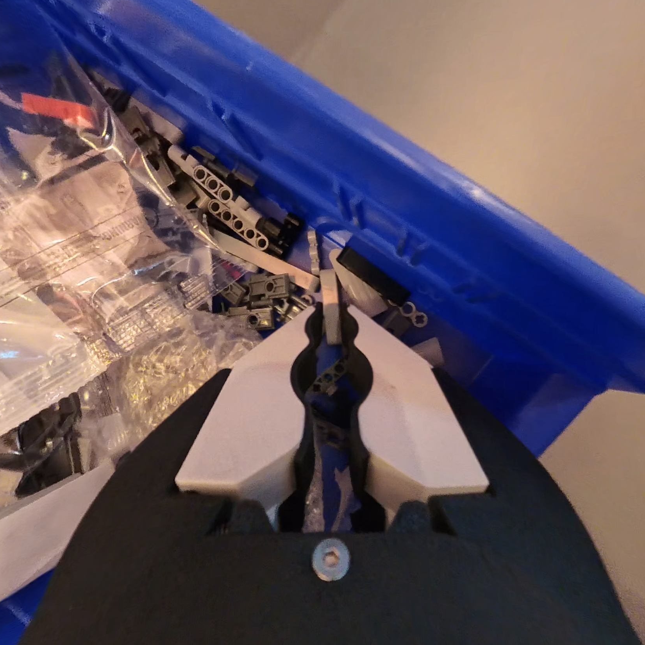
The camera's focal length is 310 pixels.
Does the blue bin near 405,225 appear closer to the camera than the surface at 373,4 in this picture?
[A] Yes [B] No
[A] Yes
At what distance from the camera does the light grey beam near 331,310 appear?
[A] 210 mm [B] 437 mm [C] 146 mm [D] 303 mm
[C] 146 mm
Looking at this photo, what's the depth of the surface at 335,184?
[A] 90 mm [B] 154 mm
[A] 90 mm
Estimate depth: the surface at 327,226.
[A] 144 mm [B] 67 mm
[A] 144 mm
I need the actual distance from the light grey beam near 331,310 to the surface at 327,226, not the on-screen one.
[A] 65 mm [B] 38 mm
[B] 38 mm
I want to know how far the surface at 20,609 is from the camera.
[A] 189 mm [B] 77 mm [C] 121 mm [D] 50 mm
[C] 121 mm
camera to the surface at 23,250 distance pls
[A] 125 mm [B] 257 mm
[A] 125 mm
